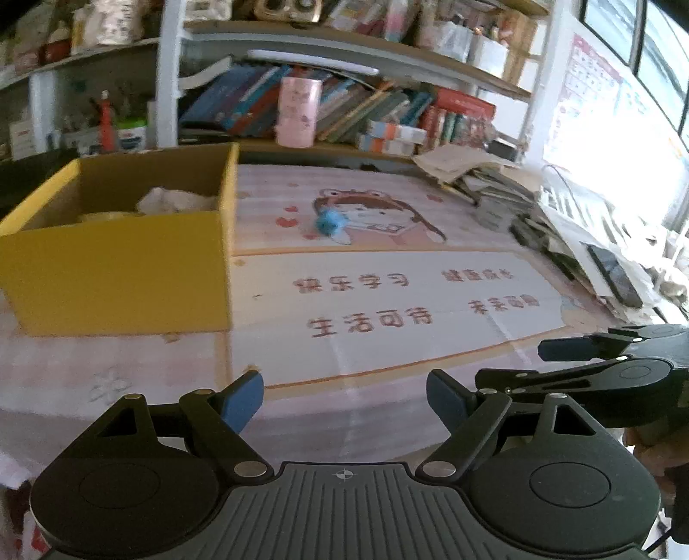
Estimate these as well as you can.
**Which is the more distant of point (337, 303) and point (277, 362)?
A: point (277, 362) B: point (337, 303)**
B

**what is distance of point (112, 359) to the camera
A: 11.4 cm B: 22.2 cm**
B

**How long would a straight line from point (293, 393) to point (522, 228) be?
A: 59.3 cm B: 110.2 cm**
A

